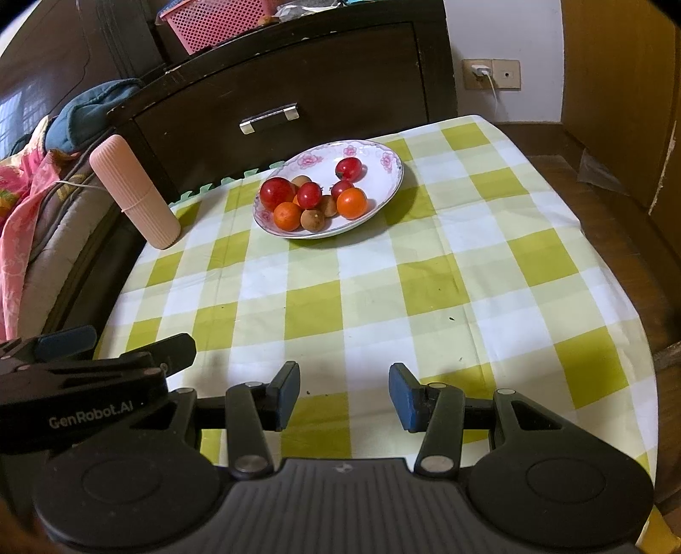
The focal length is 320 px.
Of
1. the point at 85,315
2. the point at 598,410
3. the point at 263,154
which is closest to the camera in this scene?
the point at 598,410

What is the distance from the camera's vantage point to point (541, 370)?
19.6cm

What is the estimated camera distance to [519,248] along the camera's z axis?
25.8cm

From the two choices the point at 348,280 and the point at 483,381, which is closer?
the point at 483,381

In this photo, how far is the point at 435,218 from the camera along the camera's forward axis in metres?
0.309

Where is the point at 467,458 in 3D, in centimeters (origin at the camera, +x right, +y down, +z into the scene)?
(8.1, 10.5, 17.6)

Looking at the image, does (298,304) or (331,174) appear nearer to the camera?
(298,304)

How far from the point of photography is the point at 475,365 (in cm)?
21.6

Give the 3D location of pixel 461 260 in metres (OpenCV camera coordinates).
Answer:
(0.107, -0.032, 0.272)

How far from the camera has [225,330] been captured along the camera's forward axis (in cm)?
29.9

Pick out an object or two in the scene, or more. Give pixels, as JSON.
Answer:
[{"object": "pink basket", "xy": [212, 21]}]

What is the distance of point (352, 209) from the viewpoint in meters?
0.314

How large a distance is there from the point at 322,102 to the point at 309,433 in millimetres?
405

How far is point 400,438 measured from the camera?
202 mm

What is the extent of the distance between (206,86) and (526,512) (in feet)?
1.674

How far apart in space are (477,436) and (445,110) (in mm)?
412

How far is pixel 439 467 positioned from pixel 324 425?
0.180m

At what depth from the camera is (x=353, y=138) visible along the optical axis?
0.428 metres
